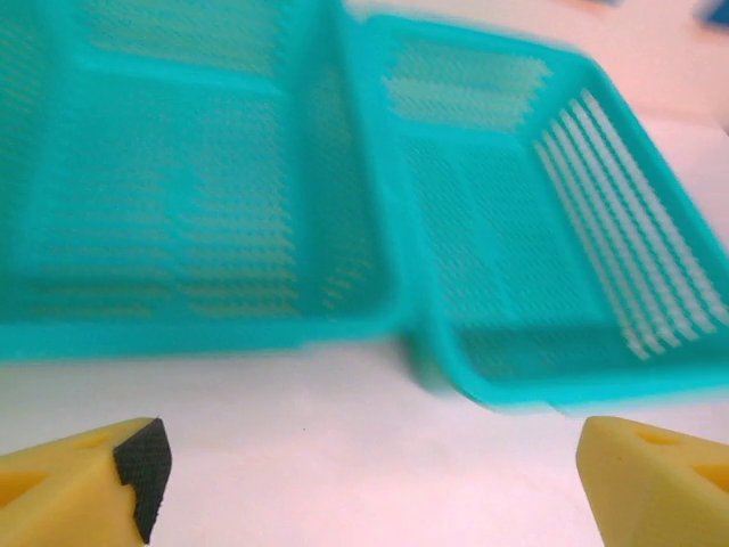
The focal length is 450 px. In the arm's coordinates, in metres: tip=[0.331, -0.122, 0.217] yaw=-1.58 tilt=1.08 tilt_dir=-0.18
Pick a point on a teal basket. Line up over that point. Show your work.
Teal basket: pixel (571, 279)
Going straight down, the gripper lands at: (270, 530)
Offset right in the image ~ 0.255 m
Offset up in the image ~ 0.208 m
Image right, in the arm's axes = (cos(yaw), sin(yaw)) = (cos(-1.58), sin(-1.58)) = (-0.009, -1.000)
Image up, in the arm's axes = (-sin(yaw), cos(yaw)) = (1.000, -0.009)
Move = offset right * image right + offset up * image up = 0.255 * (-0.009, -1.000) + 0.208 * (1.000, -0.009) = (0.206, -0.257) m
Goal = tip + move = (0.331, -0.122) + (0.206, -0.257) = (0.537, -0.379) m
Distance to move = sqrt(0.206**2 + (-0.257)**2) = 0.329 m
Lined up before moving (within 0.02 m)? 0.329 >= 0.02, so no
